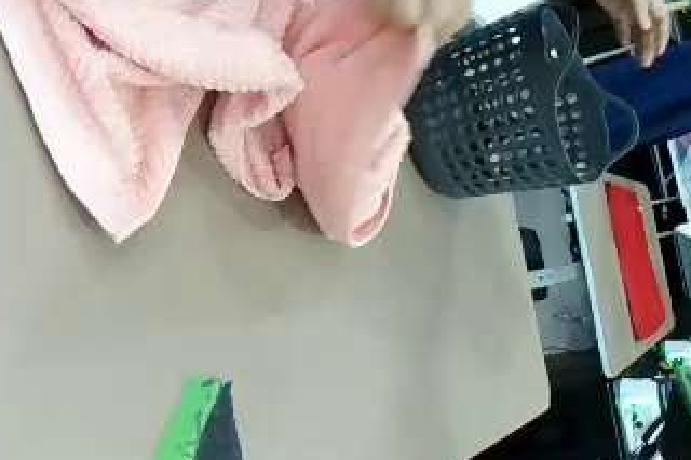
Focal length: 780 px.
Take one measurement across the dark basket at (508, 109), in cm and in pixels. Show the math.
Actual span: about 25.0 cm
Edges: (416, 163), (589, 76)
Span in the image = sqrt((589 - 416)^2 + (163 - 76)^2) = 194 px
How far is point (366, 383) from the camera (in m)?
0.752
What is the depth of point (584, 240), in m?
2.018
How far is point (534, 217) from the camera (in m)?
2.342
